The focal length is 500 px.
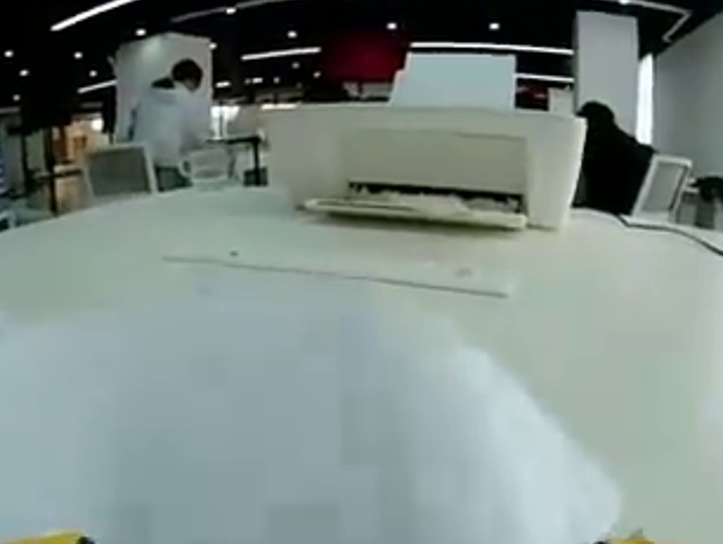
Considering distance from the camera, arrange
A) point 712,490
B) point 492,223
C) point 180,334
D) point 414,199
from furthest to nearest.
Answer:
1. point 414,199
2. point 492,223
3. point 180,334
4. point 712,490

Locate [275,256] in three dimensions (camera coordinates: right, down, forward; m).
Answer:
(-0.074, -0.014, 0.427)

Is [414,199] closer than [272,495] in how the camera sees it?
No

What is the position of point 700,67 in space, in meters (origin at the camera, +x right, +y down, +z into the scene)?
(3.431, -2.165, 3.897)

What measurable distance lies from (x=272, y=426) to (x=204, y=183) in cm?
90.4

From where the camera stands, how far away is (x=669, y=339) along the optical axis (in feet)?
0.85

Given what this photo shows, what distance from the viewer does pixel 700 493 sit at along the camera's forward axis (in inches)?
5.01

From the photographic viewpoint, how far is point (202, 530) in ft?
0.37

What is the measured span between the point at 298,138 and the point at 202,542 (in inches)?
23.93

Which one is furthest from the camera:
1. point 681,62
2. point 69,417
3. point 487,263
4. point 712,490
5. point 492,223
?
point 681,62

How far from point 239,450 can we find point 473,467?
2.98 inches

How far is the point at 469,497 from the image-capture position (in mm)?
130

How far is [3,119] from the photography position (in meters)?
4.43

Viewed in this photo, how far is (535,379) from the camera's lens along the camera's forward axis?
0.21 meters

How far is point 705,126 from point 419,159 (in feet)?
15.65

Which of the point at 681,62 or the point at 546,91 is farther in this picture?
the point at 546,91

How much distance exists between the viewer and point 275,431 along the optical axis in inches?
6.41

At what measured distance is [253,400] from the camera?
0.18 meters

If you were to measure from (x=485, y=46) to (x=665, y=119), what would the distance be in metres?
2.25

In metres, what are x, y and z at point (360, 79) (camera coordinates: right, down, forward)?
(0.000, -1.264, 3.096)

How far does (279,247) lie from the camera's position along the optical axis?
1.543 ft

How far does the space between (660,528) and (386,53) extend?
343.1 centimetres

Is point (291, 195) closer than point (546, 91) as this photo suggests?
Yes
